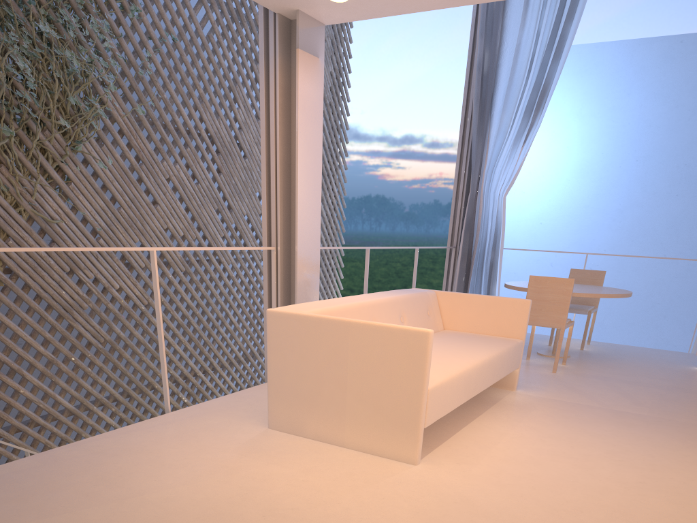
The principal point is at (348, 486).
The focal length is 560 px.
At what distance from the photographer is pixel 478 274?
3528 mm

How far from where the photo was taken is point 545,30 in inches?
116

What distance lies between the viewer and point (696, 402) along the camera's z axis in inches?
86.7

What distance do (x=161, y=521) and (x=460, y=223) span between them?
3.07m

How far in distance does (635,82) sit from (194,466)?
9.31m

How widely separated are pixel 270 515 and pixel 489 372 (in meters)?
1.01

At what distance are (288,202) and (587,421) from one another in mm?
1311

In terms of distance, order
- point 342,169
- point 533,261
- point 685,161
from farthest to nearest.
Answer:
point 533,261 → point 685,161 → point 342,169

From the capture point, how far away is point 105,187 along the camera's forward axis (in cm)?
312

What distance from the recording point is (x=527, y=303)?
2101mm

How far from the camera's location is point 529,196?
8735 mm

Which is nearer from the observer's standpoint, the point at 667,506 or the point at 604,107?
the point at 667,506

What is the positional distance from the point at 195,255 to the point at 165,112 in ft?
2.73

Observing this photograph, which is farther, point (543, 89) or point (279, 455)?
point (543, 89)

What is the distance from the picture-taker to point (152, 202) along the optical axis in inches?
136

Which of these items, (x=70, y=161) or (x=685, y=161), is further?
(x=685, y=161)

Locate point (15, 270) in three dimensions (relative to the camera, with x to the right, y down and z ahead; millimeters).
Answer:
(-1599, -1040, 2687)

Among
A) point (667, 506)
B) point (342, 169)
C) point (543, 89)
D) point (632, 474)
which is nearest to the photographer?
point (667, 506)

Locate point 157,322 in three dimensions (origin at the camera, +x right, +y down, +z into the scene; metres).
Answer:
(-0.58, -0.50, 1.69)

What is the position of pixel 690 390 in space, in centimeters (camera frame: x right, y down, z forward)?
(146, -41, 238)

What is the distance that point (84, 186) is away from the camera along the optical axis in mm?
2939

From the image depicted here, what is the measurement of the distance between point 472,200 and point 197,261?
1.94 metres

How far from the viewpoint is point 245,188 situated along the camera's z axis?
4.14 m
